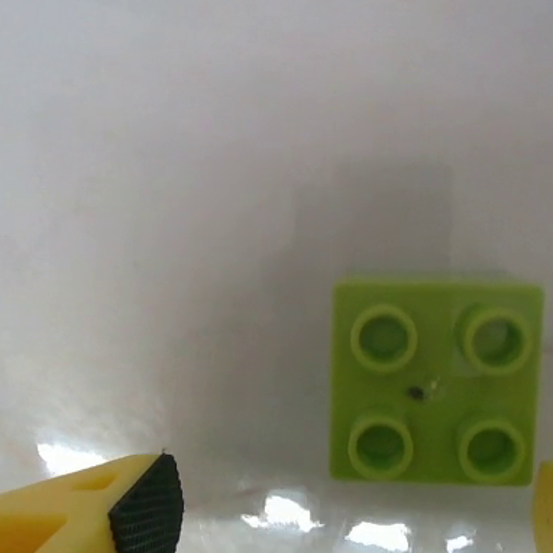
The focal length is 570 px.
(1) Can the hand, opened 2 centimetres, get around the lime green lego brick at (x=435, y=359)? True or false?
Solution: false
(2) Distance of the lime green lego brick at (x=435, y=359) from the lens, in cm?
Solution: I'd estimate 8.5 centimetres.
